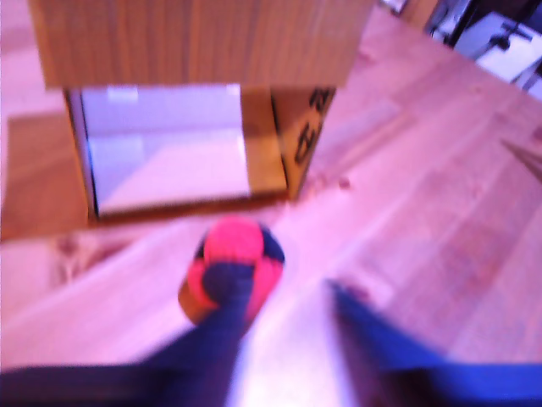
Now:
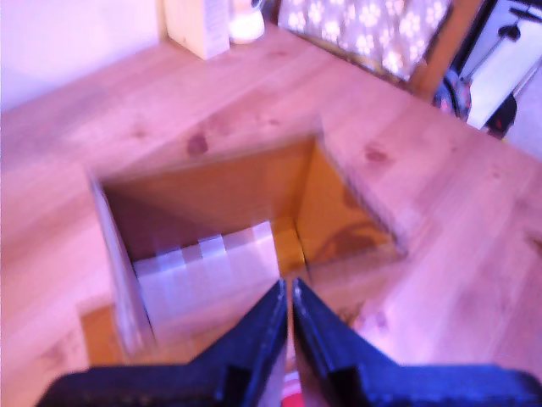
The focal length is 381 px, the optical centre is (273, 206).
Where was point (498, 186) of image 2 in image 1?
[479, 101]
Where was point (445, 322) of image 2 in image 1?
[411, 193]
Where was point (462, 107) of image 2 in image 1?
hidden
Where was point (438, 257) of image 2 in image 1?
[411, 142]
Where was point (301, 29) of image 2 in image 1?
out of view
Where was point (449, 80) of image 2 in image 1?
hidden
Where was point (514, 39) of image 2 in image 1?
[504, 49]
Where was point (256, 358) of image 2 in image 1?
on the gripper
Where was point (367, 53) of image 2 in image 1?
out of view
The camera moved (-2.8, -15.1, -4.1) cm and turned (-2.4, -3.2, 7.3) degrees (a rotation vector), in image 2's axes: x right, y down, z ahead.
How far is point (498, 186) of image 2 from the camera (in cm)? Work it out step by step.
Match in image 1: (479, 101)
Lens distortion: small
Corrected for the turn = (479, 101) rotated by (2.4, 3.2, -7.3) degrees = (494, 52)
Parallax in y = 52 - 186 = -134 px
Pixels from centre = 52 - 206 = -154 px
Depth = (focal length · move down - pixels from centre · move ahead) / parallax = (381 · (-15.1) - (-154) · (-4.1)) / (-134) = (-5753.1 - 631.4) / (-134) = -6384.5 / (-134) = 47.6 cm
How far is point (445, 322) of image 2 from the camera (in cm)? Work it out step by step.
Match in image 1: (411, 193)
Lens distortion: small
Corrected for the turn = (411, 193) rotated by (2.4, 3.2, -7.3) degrees = (432, 157)
Parallax in y = 157 - 322 = -165 px
Pixels from centre = 157 - 206 = -49 px
Depth = (focal length · move down - pixels from centre · move ahead) / parallax = (381 · (-15.1) - (-49) · (-4.1)) / (-165) = (-5753.1 - 200.9) / (-165) = -5954 / (-165) = 36.1 cm
